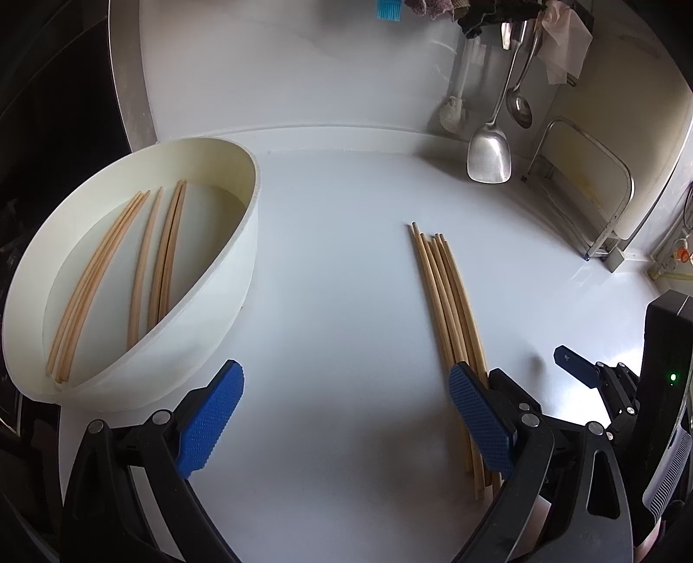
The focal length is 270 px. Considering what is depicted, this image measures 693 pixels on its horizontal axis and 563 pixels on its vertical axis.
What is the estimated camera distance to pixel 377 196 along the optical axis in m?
0.304

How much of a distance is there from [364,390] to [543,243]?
0.323 meters

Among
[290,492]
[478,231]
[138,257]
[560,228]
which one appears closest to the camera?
[290,492]

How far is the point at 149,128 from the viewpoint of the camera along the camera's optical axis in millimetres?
268

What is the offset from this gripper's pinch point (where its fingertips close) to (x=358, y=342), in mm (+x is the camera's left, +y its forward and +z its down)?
(-9, 60, 4)

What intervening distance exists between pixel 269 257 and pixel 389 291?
0.110m

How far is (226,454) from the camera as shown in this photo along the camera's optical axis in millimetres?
132

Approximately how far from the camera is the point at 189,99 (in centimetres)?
26.7

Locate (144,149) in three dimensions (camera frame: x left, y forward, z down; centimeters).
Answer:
(23.4, 21.0, -16.2)

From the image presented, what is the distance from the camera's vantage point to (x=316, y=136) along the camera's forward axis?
13.98 inches

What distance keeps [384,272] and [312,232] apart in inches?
3.19

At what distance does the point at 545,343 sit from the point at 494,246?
12.7 cm

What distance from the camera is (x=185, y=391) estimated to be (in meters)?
0.151

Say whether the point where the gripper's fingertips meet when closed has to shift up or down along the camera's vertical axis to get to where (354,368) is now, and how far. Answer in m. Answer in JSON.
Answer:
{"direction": "down", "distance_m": 0.020}

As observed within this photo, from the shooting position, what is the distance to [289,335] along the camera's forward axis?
0.188 meters

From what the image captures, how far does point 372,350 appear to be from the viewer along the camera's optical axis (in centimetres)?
18.8

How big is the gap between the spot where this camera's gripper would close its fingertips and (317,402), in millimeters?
53

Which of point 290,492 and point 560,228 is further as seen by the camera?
point 560,228

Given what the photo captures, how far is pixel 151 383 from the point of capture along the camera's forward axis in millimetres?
111

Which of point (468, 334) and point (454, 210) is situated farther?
point (454, 210)

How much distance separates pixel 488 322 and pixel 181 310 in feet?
0.746

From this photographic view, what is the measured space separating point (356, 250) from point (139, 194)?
0.275m

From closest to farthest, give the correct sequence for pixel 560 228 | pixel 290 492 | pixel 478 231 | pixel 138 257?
pixel 290 492
pixel 138 257
pixel 478 231
pixel 560 228

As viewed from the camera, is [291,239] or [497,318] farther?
[291,239]

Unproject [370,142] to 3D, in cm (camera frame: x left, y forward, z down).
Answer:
(-3.7, 37.2, -23.0)

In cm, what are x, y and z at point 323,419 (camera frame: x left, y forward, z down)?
(1.4, 15.5, 8.3)

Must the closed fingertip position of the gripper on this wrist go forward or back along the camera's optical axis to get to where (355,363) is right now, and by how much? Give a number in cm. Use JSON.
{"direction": "forward", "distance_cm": 5.0}
